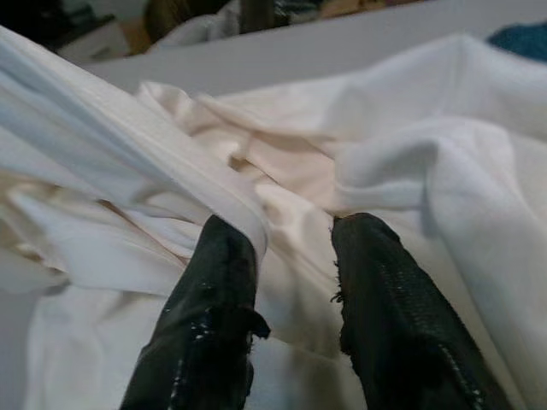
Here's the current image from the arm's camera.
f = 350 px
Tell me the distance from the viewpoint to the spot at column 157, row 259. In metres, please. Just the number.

0.13

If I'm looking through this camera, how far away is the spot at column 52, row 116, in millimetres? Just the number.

93

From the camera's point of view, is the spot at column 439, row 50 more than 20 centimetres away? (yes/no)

No

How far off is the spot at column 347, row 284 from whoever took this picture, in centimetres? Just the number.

8

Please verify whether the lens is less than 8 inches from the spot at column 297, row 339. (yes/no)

Yes

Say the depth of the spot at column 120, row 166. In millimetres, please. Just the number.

101

